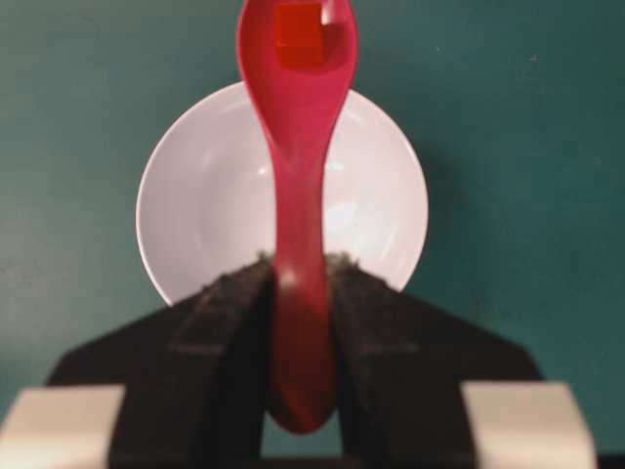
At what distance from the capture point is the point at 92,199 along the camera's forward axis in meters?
0.406

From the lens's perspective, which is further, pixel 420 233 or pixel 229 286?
pixel 420 233

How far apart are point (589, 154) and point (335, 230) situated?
166mm

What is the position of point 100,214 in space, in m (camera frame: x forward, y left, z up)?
(0.403, 0.132, 0.018)

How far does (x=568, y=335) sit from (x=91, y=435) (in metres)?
0.347

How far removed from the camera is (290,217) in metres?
0.157

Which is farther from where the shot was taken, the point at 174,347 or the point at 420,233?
the point at 420,233

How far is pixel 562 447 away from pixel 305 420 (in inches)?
3.16

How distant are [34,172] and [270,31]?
0.297 meters

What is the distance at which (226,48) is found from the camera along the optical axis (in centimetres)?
42.7

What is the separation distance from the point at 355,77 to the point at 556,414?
0.364m

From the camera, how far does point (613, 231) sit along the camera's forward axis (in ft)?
1.252

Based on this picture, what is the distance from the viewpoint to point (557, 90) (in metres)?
0.407

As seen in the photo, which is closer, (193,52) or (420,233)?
(420,233)

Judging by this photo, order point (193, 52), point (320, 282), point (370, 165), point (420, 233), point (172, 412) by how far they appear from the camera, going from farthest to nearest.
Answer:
point (193, 52)
point (370, 165)
point (420, 233)
point (320, 282)
point (172, 412)

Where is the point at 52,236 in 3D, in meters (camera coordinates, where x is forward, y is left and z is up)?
(0.401, 0.162, 0.004)

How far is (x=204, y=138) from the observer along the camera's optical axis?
0.369 metres

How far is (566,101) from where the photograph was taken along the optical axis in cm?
40.5

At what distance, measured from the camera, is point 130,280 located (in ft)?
1.282

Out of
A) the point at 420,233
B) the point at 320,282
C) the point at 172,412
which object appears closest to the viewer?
the point at 172,412

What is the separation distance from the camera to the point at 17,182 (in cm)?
41.2

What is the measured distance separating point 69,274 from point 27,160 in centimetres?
8.4

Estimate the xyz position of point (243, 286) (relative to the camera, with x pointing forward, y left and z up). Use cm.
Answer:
(12.2, 1.2, -0.8)
